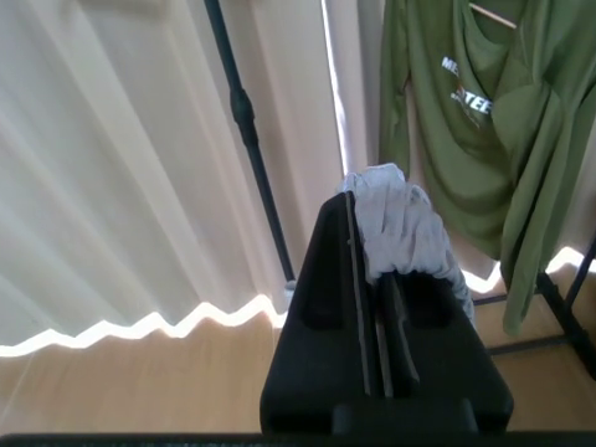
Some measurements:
> What's the distance from my viewpoint to pixel x=283, y=138?
97.5 centimetres
> Could you estimate how far pixel x=333, y=47 is from the camera?
76.8 centimetres
> Which of pixel x=248, y=127 and pixel x=0, y=116 is at the front, depth-wise?
pixel x=248, y=127
